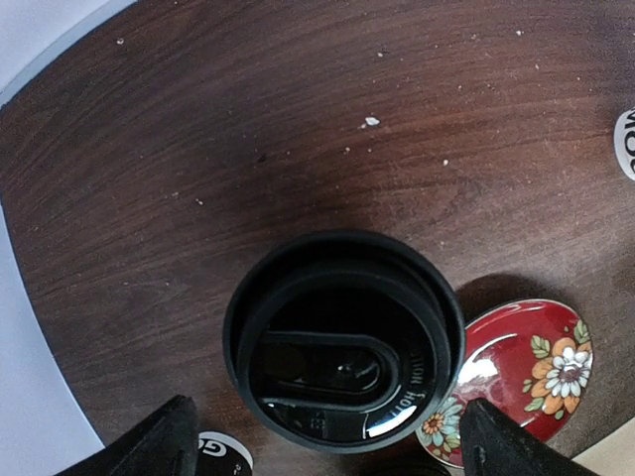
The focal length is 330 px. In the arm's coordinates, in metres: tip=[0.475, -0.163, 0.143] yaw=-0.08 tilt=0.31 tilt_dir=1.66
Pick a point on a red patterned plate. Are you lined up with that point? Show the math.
Red patterned plate: at (530, 356)
Spot straight below the gripper: (331, 403)
Error right in the image ≈ 0.148 m
Error up in the image ≈ -0.045 m (measured parallel to the ground, though from here the point appears above the landing spot)
Image right, in the arm's axes = (cos(yaw), sin(yaw)) = (cos(-0.08), sin(-0.08)) = (0.997, -0.080)
Image up, in the arm's axes = (-sin(yaw), cos(yaw)) = (0.080, 0.997)
Move = error right × image right + error up × image up = 0.148 × (0.997, -0.080) + (-0.045) × (0.080, 0.997) = (0.144, -0.057) m
Target = tip + move = (0.475, -0.163) + (0.144, -0.057) = (0.619, -0.220) m
Length of the move = √(0.144² + (-0.057)²) = 0.155 m
Lined up (within 0.02 m)? 0.155 ≥ 0.02, so no
